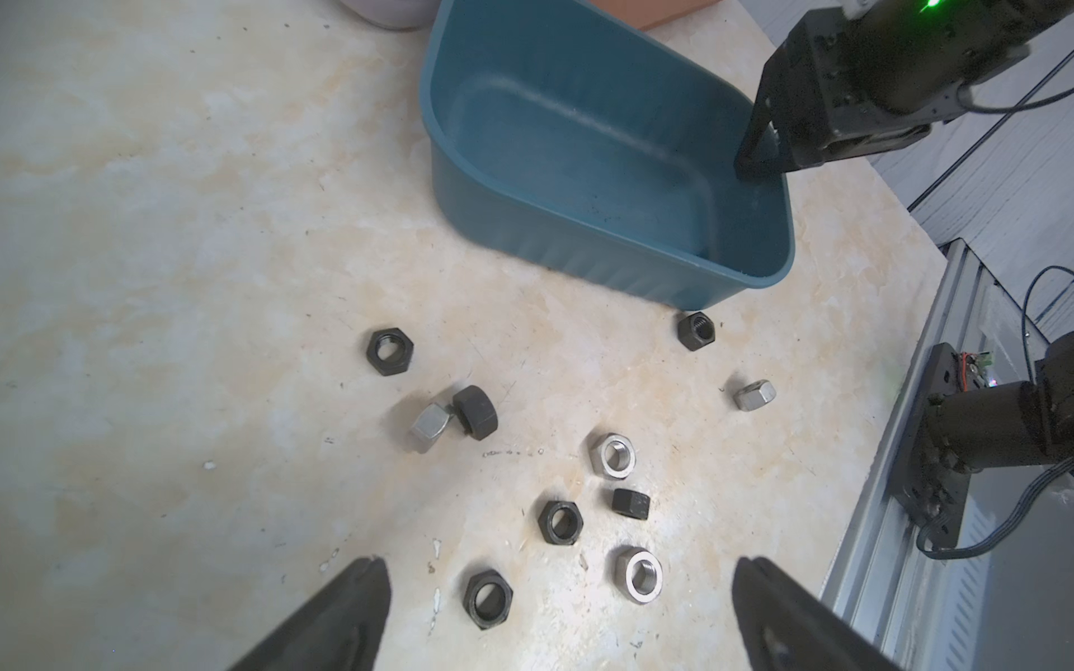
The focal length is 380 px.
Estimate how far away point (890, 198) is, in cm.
46.8
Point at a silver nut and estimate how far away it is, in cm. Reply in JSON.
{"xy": [637, 574], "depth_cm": 20.8}
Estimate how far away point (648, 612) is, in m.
0.207
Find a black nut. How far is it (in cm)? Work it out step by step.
Position in the image: (487, 590)
Edges: (473, 575), (502, 622)
Span in pixels = √((502 − 473)² + (622 − 575)²) = 55 px
True span ≈ 2.4 cm
Distance from the camera = focal length × true span ÷ span in pixels = 380 × 2.4 ÷ 55 = 16.6 cm
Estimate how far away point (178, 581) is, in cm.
14.5
